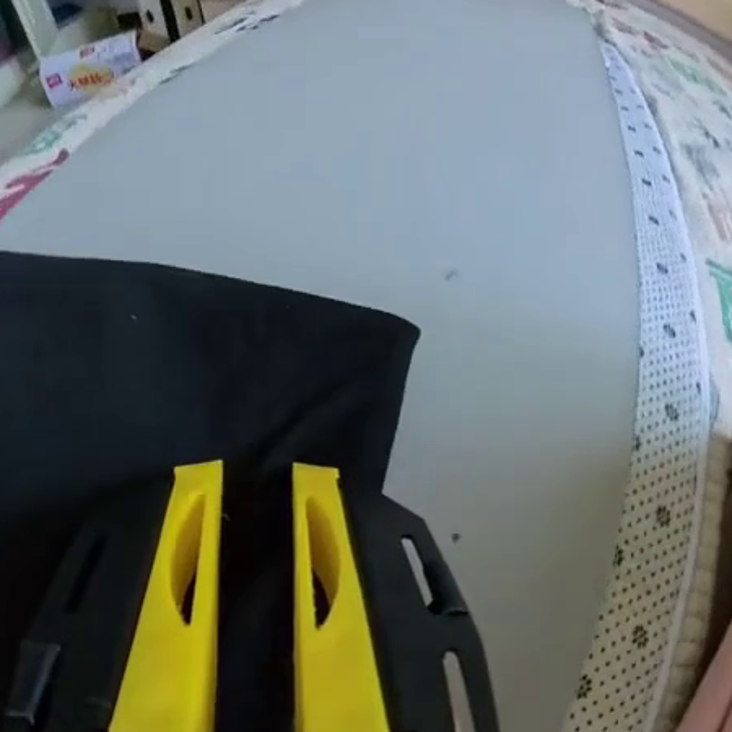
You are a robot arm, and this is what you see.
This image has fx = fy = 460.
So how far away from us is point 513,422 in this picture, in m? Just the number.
0.27
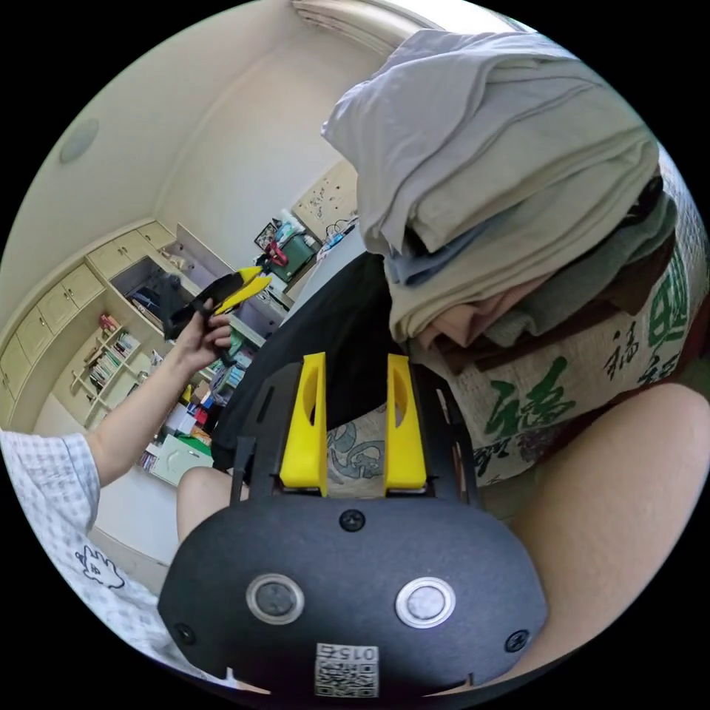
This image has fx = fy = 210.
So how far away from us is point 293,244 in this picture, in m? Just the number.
2.30
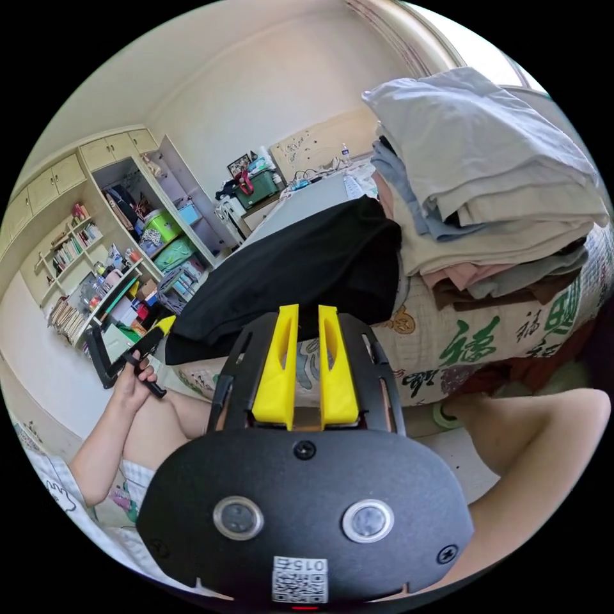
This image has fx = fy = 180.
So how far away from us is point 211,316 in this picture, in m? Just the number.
0.38
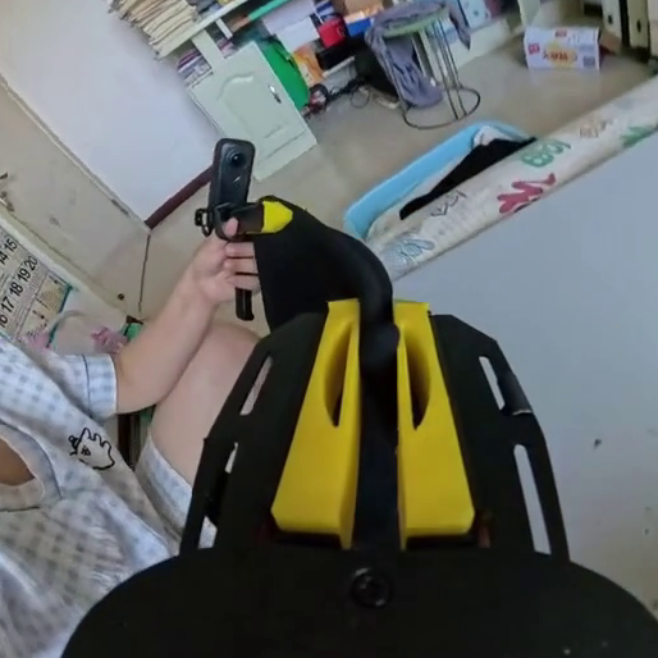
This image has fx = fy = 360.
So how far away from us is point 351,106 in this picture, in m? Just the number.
2.40
